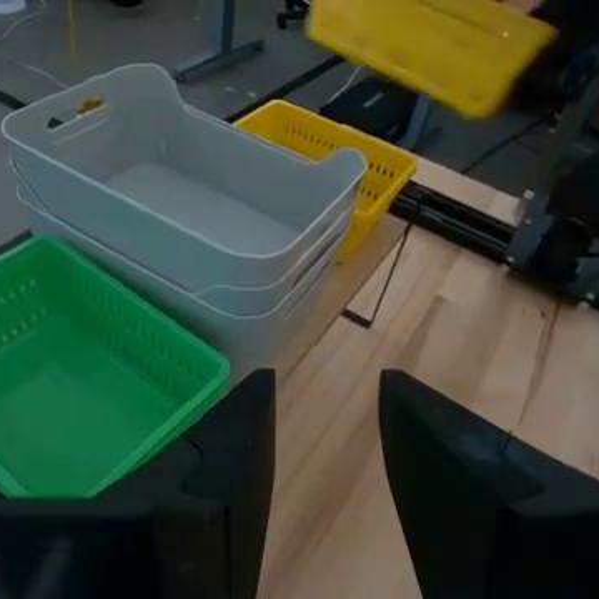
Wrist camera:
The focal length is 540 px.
Given that the green basket @ (59, 380) won't move, must the top grey basket @ (188, 193) go left or right to reach it?
Answer:
left
Using the top grey basket @ (188, 193) as the anchor, which vertical direction in the image is the green basket @ (59, 380)? Answer up or down.
Answer:
down
Assess: does a 9 cm forward motion of the gripper leave the fingertips short of the green basket @ (59, 380)?
Answer:
yes
